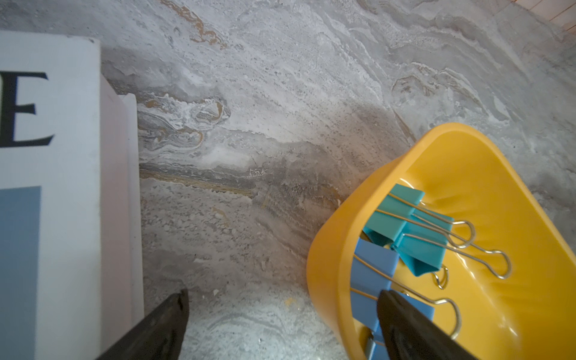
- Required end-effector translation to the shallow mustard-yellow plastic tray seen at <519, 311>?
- Right by 20.2cm, down by 8.4cm and forward by 4.5cm
